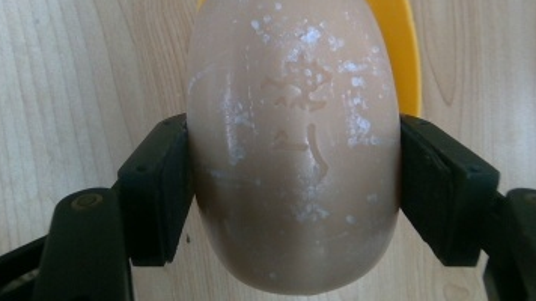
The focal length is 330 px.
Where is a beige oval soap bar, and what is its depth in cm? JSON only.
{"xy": [294, 116], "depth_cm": 7.2}
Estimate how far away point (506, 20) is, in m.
0.174
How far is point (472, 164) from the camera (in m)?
0.068
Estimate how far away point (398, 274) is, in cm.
17.7
